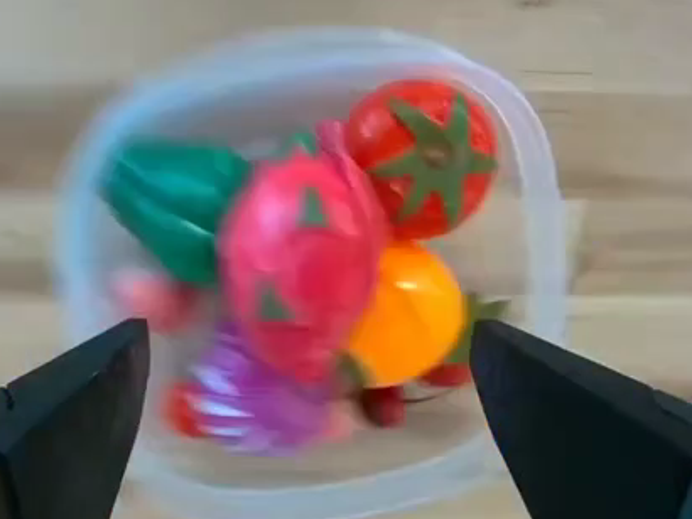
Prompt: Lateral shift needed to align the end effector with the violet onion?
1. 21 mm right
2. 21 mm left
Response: 2

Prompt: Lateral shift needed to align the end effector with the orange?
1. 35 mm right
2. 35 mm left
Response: 1

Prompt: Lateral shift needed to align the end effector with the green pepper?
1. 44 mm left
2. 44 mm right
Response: 1

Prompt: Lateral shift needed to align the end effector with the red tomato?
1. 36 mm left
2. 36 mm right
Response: 2

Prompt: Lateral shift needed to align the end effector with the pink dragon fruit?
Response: 3 mm left.

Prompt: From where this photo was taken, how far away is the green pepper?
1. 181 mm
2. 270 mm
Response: 1

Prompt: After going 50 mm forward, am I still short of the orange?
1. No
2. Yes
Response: 2

